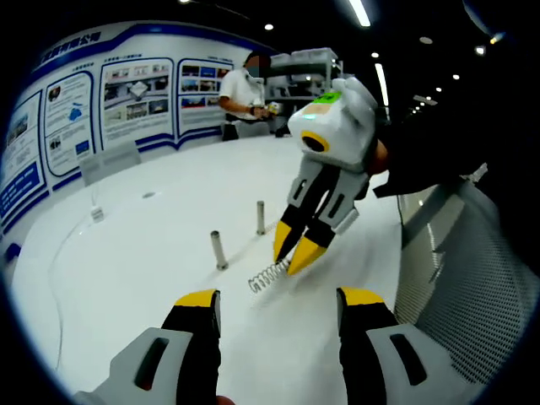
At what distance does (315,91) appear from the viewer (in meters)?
2.35

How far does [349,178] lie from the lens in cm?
16.4

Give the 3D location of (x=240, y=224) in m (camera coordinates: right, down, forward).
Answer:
(-0.062, 0.032, 0.321)

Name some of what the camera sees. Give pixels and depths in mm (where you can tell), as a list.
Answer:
- pin (219,251): 210 mm
- person (245,83): 1270 mm
- grey mesh chair (482,278)

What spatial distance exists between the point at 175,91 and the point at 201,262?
7.732 ft

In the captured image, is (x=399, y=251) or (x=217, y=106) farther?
(x=217, y=106)

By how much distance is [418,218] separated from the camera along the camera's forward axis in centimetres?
27.9

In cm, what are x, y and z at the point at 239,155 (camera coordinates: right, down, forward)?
(-16.9, -24.5, 81.2)

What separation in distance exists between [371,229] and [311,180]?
20.4 centimetres

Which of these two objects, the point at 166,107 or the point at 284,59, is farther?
the point at 284,59

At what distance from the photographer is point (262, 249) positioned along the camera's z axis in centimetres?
26.6

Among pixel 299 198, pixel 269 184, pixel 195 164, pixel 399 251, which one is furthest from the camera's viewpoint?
pixel 195 164

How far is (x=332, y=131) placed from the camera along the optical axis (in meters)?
0.12

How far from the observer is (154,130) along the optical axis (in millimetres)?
1644

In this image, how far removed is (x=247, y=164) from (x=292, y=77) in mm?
3064

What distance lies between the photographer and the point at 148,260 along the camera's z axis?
0.22m

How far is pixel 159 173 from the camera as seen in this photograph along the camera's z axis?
60.8 centimetres

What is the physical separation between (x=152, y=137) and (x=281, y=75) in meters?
2.39
